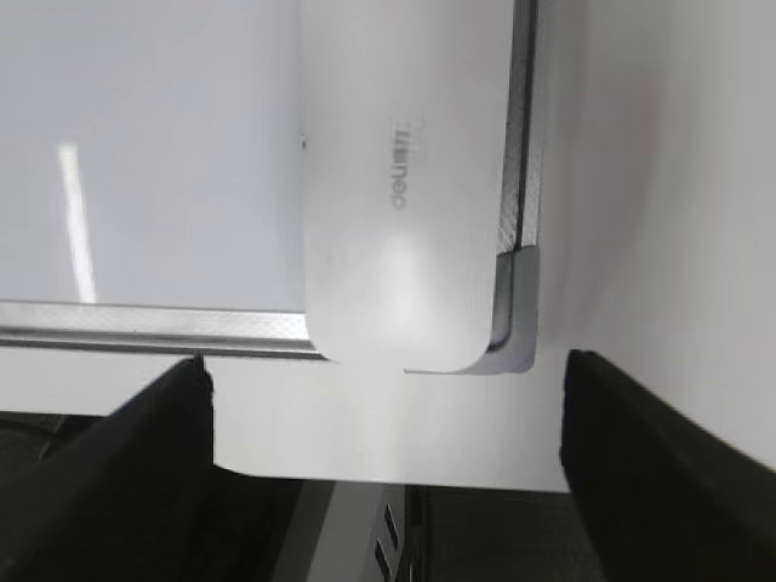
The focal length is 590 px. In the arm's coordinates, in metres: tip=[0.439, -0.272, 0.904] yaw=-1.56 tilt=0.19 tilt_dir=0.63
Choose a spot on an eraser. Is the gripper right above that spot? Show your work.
Eraser: pixel (406, 182)
Where the gripper would land: (406, 279)
Error right in the picture ~ 0.000 m
Error up in the picture ~ 0.032 m
Picture right, in the arm's axes = (cos(yaw), sin(yaw)) = (cos(-1.56), sin(-1.56)) = (0.011, -1.000)
Picture up, in the arm's axes = (-sin(yaw), cos(yaw)) = (1.000, 0.011)
Move = error right * picture right + error up * picture up = 0.000 * (0.011, -1.000) + 0.032 * (1.000, 0.011) = (0.032, 0.000) m
New position = tip + move = (0.439, -0.272) + (0.032, 0.000) = (0.471, -0.272) m
Length of the move = sqrt(0.032**2 + 0.000**2) = 0.032 m
Lined up (within 0.02 m)? 0.032 >= 0.02, so no
